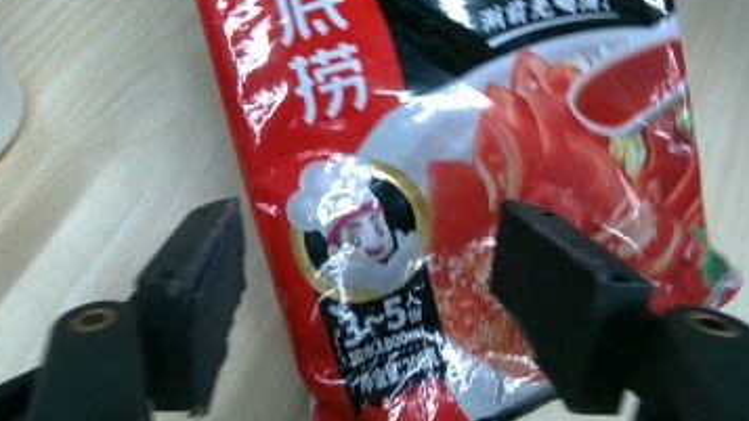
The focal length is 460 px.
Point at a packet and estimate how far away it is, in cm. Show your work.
Location: (473, 141)
Endpoints: (255, 216), (689, 102)
Size in pixels = sqrt((689 - 255)^2 + (216 - 102)^2) = 449 px
Real size ≈ 14.1 cm
Distance from the camera = focal length * real size / size in pixels = 460 * 14.1 / 449 = 14.4 cm
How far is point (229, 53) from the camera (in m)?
0.132
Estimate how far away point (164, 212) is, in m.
0.155
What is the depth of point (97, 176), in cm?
15.5
